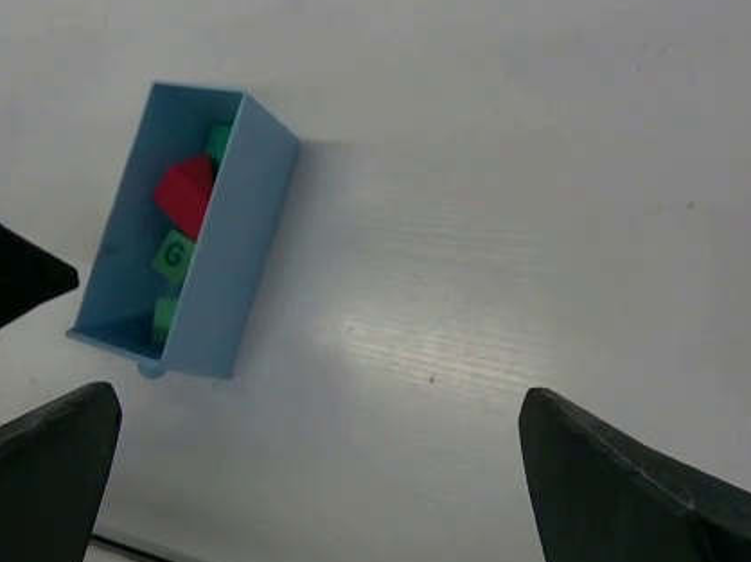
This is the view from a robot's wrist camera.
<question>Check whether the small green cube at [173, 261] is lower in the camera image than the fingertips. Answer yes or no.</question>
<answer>No.</answer>
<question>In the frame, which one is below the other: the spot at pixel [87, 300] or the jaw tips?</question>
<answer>In the frame, the jaw tips are below the spot at pixel [87, 300].</answer>
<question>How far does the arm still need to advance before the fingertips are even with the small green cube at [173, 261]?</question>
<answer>That'd be 23.1 centimeters.</answer>
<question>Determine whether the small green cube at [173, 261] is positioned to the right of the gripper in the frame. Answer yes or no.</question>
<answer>no</answer>
